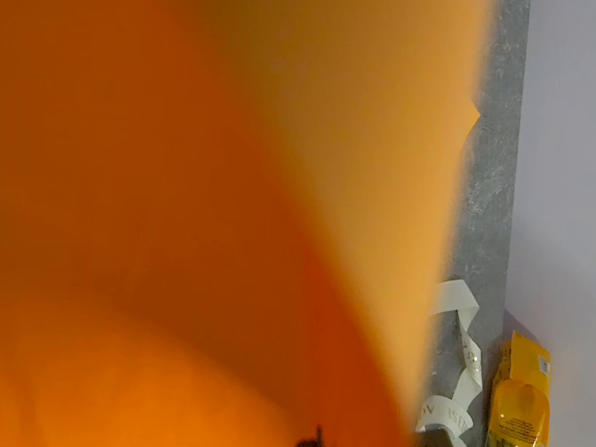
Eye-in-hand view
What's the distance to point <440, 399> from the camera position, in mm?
454 mm

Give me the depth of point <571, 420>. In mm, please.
656 mm

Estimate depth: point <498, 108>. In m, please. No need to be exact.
0.54 m

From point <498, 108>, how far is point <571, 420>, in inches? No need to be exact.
16 in

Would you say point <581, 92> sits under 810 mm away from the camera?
yes

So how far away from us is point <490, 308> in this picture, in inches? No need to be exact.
23 in

